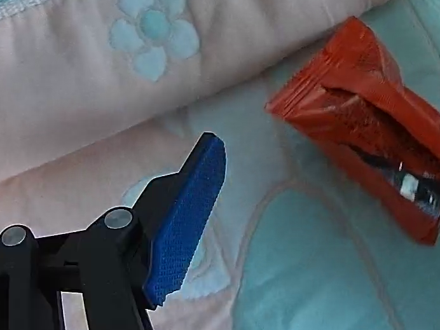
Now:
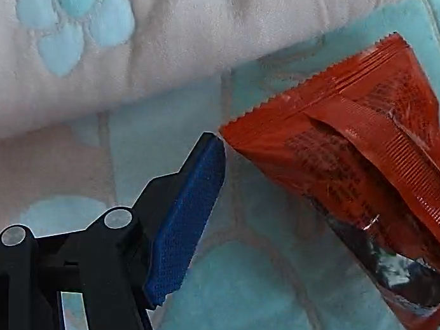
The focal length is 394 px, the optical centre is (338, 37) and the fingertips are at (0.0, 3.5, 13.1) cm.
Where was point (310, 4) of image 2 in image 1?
[319, 11]
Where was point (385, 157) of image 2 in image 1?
[389, 105]
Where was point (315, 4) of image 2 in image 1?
[322, 11]
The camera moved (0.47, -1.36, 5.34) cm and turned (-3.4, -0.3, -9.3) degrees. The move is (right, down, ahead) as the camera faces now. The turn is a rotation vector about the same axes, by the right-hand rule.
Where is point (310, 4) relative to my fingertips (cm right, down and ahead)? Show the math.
Match in image 1: (319, 11)
Lens distortion: small
Corrected for the turn = (319, 11) rotated by (3.4, 0.3, 9.3) degrees = (327, -15)
Disparity in y = -15 - 4 = -19 px
Pixels from centre = -15 - 37 = -52 px
Depth = (focal length · move down - pixels from centre · move ahead) / disparity = (394 · (-1.36) - (-52) · 5.34) / (-19) = (-535.84 - (-277.68)) / (-19) = -258.16 / (-19) = 13.6 cm
Right of the camera = (x - centre x) · depth / focal length = (310 - 338) · 13.6 / 394 = -1.0 cm
Down from the camera = (y - centre y) · depth / focal length = (4 - 37) · 13.6 / 394 = -1.1 cm
Offset = (right, down, depth) - fingertips = (-1.0, -1.1, 13.6) - (0.0, 3.5, 13.1) = (-1.0, -4.6, 0.5) cm
Between the fingers? no
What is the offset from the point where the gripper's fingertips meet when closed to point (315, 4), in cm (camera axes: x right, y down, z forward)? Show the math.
Match in image 1: (322, 11)
Lens distortion: small
Corrected for the turn = (322, 11) rotated by (3.4, 0.3, 9.3) degrees = (330, -15)
Disparity in y = -15 - 4 = -19 px
Pixels from centre = -15 - 37 = -52 px
Depth = (focal length · move down - pixels from centre · move ahead) / disparity = (394 · (-1.36) - (-52) · 5.34) / (-19) = (-535.84 - (-277.68)) / (-19) = -258.16 / (-19) = 13.6 cm
Right of the camera = (x - centre x) · depth / focal length = (315 - 338) · 13.6 / 394 = -0.8 cm
Down from the camera = (y - centre y) · depth / focal length = (4 - 37) · 13.6 / 394 = -1.1 cm
Offset = (right, down, depth) - fingertips = (-0.8, -1.1, 13.6) - (0.0, 3.5, 13.1) = (-0.8, -4.6, 0.5) cm
Between the fingers? no
